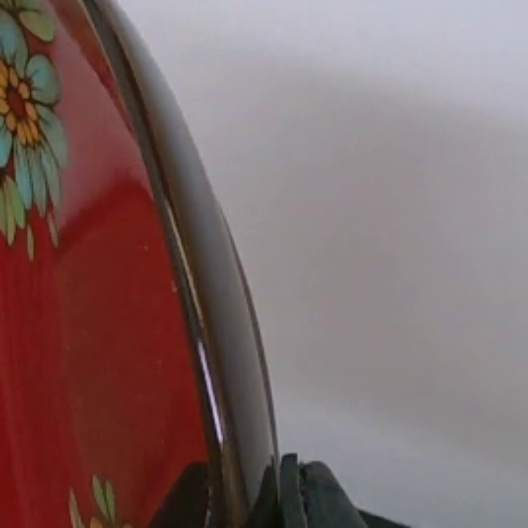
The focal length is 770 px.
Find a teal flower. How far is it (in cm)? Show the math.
Pixel: (10, 85)
Opposite edges: (0, 11), (25, 207)
Apparent span = sqrt((25 - 0)**2 + (207 - 11)**2) = 198 px
Actual span ~ 4.1 cm
Depth = focal length * actual span / apparent span = 770 * 4.1 / 198 = 15.9 cm
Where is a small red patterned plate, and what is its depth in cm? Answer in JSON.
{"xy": [115, 369], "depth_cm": 14.2}
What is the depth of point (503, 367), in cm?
44.2
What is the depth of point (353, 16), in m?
0.34
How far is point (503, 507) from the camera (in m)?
0.51
